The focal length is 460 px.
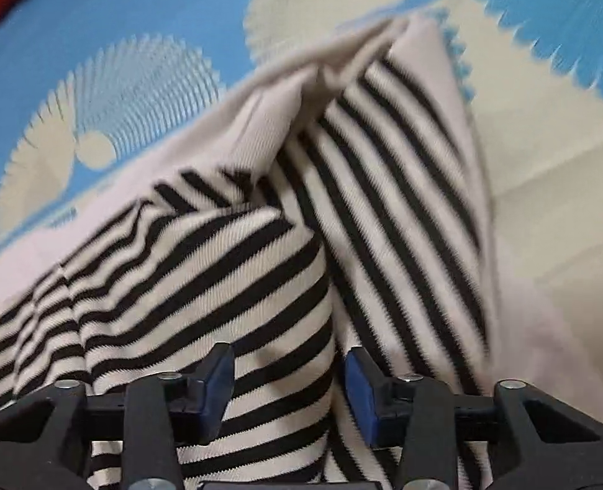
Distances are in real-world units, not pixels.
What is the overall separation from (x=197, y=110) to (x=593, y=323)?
0.903 feet

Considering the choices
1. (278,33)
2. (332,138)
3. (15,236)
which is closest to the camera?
(332,138)

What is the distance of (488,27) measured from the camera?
9.57 inches

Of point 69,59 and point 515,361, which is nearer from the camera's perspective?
point 515,361

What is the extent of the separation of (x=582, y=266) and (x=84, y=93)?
417 mm

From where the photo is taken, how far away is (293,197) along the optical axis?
0.813 feet

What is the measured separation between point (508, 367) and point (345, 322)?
0.079 m

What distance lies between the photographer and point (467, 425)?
0.089 meters

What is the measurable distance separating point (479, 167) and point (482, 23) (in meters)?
0.100

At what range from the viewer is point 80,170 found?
0.357 meters

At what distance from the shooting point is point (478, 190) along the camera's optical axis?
214 millimetres

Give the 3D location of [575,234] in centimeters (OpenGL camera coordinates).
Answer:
(12.7, 0.6, -19.3)

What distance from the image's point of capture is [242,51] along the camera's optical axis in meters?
0.318

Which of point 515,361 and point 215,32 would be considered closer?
point 515,361

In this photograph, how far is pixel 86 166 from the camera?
35.4 cm

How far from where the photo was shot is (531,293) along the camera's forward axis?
7.65 inches

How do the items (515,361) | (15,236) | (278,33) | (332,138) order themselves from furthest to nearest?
(15,236)
(278,33)
(332,138)
(515,361)

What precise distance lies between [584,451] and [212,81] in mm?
319

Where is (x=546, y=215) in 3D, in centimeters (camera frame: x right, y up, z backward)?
(11.5, 1.5, -20.2)

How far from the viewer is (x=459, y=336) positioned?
0.199 m

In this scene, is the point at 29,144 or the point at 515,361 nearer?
the point at 515,361

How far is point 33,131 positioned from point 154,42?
0.162 meters

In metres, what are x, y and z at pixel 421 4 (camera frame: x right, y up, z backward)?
(0.077, 0.154, -0.268)
